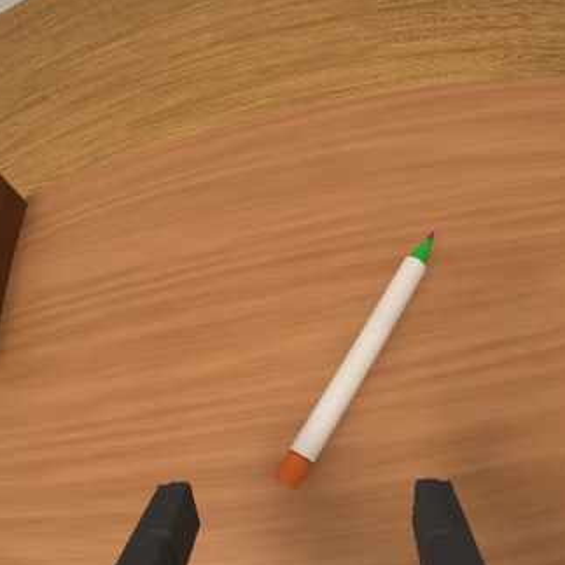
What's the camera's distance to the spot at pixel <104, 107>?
Roughly 1.729 meters

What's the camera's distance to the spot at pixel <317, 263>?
Roughly 0.225 meters

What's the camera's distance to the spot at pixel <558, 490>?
Roughly 0.145 meters

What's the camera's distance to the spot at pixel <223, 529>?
Roughly 0.170 meters

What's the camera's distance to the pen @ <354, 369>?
Roughly 0.181 meters

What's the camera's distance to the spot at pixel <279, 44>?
Roughly 1.654 meters

